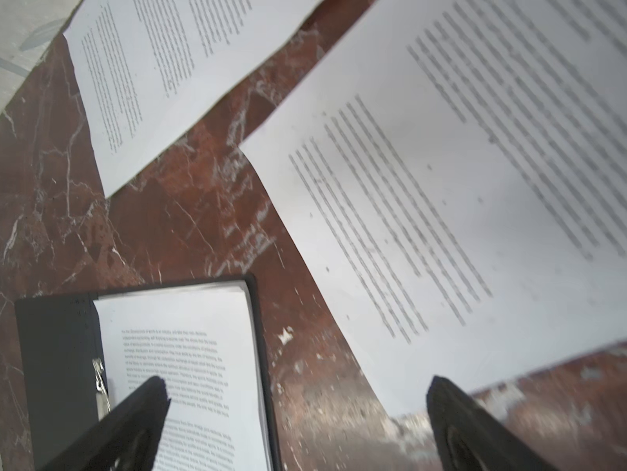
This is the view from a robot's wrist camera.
Input: Tell me the distance from the viewpoint to point <41, 377>. (in inches)
Output: 14.7 in
Input: Tell me the distance from the viewpoint to point <252, 28>. (in inches)
Output: 8.0 in
Input: Tell me the distance from the viewpoint to point <269, 119>. (in inches)
Output: 7.9 in
Input: Tell me the distance from the viewpoint to point <118, 209>. (in inches)
Output: 11.1 in
Input: Tell me the distance from the viewpoint to point <415, 205>. (in inches)
Output: 6.5 in
Input: Tell me the distance from the viewpoint to point <525, 243>. (in inches)
Output: 5.7 in
Input: From point <118, 209>, how far is point <269, 119> in inches?
Output: 8.2 in
